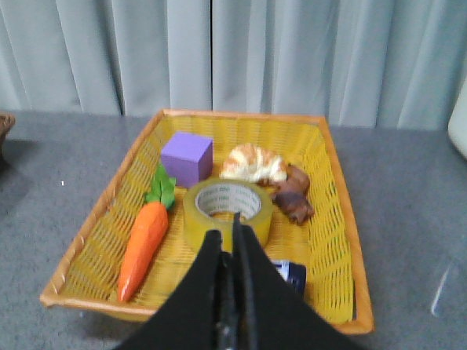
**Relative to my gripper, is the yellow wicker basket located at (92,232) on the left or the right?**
Left.

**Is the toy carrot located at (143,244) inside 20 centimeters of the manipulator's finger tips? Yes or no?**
No.

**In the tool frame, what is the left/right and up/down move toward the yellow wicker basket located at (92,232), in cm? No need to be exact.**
15 centimeters to the left, then 16 centimeters down.

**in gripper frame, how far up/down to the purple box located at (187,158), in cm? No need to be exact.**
12 centimeters down.

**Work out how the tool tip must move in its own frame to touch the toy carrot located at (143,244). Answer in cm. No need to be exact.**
10 centimeters to the left, then 18 centimeters down, then 28 centimeters forward.

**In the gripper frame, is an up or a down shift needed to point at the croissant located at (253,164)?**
Down.

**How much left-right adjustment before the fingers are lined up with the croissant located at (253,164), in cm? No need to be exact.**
4 centimeters to the right.

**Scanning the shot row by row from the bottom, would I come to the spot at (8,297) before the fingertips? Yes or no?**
Yes.

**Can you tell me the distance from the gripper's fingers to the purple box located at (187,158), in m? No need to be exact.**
0.42 meters.

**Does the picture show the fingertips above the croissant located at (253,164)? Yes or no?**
No.

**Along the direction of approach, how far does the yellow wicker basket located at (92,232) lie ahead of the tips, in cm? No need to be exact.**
27 centimeters.

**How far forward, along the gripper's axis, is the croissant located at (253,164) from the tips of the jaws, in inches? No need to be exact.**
16 inches.

